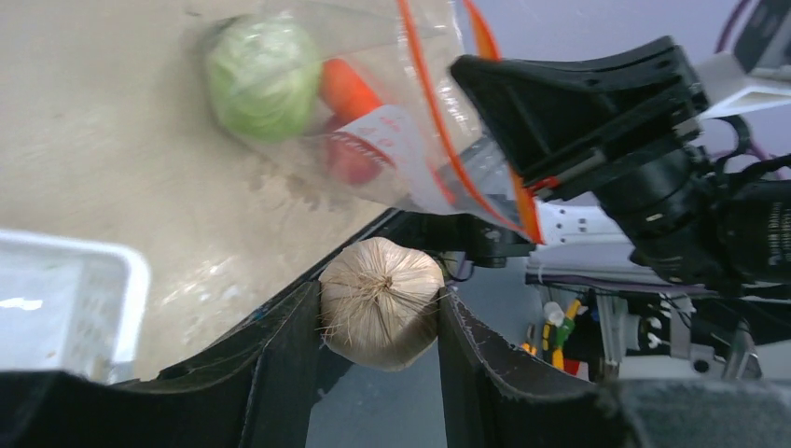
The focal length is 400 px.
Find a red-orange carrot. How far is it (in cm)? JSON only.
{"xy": [350, 98], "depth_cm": 33.7}
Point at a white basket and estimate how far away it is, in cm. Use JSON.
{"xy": [75, 282], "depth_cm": 27.3}
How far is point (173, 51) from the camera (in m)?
0.324
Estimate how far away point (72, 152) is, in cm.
27.3
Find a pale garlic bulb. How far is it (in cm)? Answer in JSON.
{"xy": [382, 280], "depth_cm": 13.7}
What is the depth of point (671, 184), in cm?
22.8
